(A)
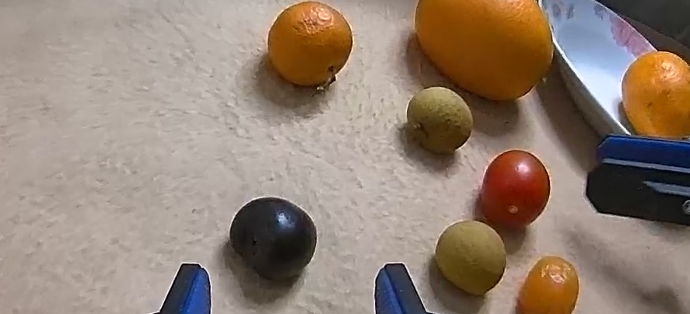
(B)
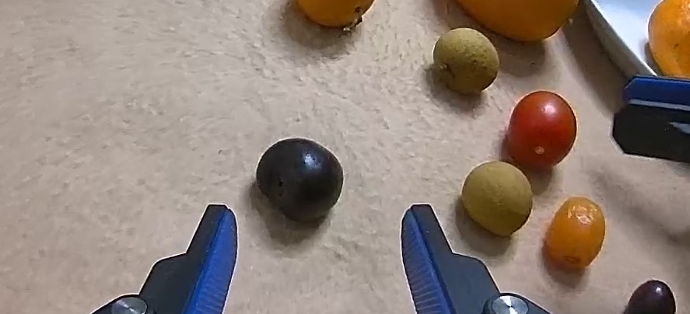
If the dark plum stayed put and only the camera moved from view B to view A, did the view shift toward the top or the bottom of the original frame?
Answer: The top.
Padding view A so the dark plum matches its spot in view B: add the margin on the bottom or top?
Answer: Bottom.
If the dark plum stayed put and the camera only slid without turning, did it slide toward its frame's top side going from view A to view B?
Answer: No.
